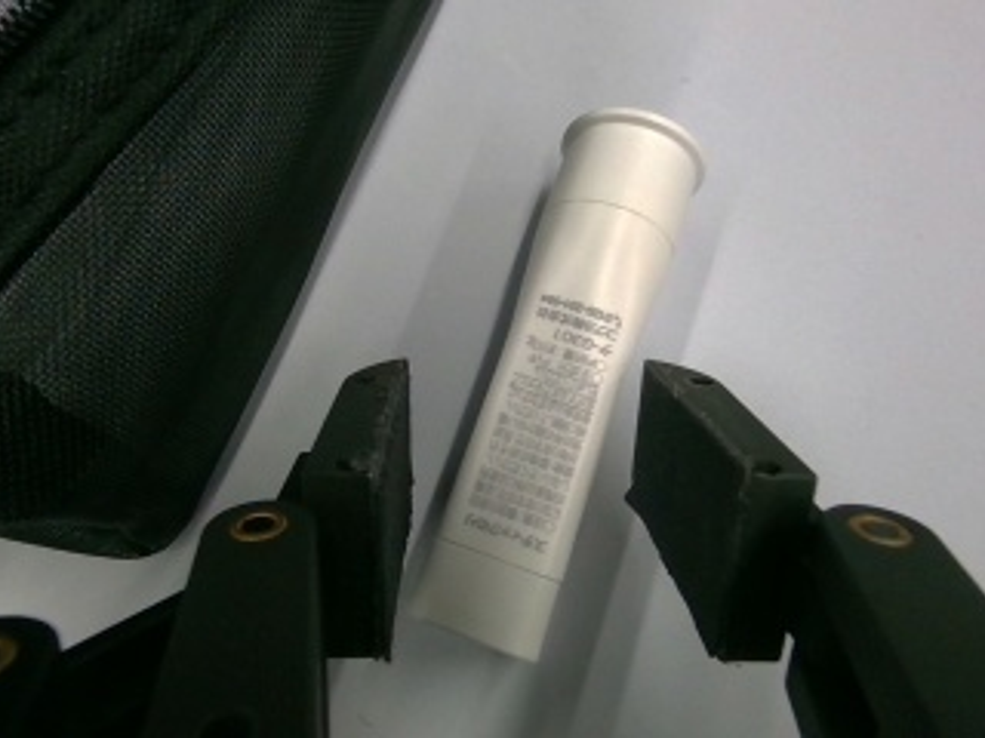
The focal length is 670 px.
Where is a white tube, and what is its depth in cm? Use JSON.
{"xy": [555, 401], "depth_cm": 10.3}
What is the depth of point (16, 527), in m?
0.081
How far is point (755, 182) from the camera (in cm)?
13.8
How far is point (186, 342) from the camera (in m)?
0.090
